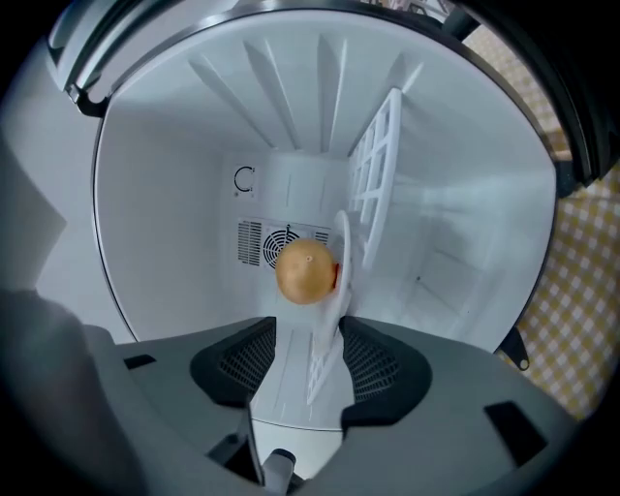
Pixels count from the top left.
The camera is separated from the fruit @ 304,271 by 11.9 cm.
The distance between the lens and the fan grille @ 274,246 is 27.4 cm.
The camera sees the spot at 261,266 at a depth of 28.8 cm.
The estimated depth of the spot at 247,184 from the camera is 24.8 cm.
